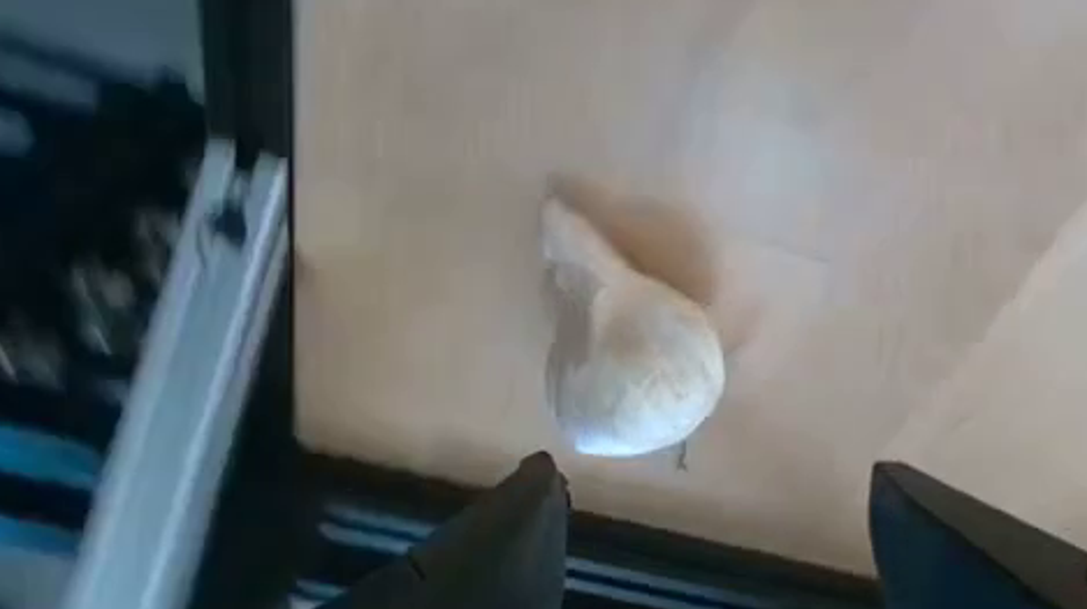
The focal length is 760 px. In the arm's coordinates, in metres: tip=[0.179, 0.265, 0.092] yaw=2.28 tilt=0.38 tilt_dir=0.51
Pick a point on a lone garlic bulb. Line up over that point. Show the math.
Lone garlic bulb: at (631, 364)
Spot straight below the gripper: (731, 176)
Gap right in the picture: about -0.020 m
Gap up in the picture: about -0.033 m
Picture right, in the arm's axes = (cos(yaw), sin(yaw)) = (cos(2.28), sin(2.28)) = (-0.651, 0.759)
Picture up, in the arm's axes = (-sin(yaw), cos(yaw)) = (-0.759, -0.651)
Move = gap right * picture right + gap up * picture up = -0.020 * (-0.651, 0.759) + (-0.033) * (-0.759, -0.651) = (0.038, 0.006) m
Target = tip + move = (0.179, 0.265) + (0.038, 0.006) = (0.217, 0.271) m
Distance to move = sqrt(0.038^2 + 0.006^2) = 0.038 m
Lined up before moving (within 0.02 m)? 0.038 >= 0.02, so no
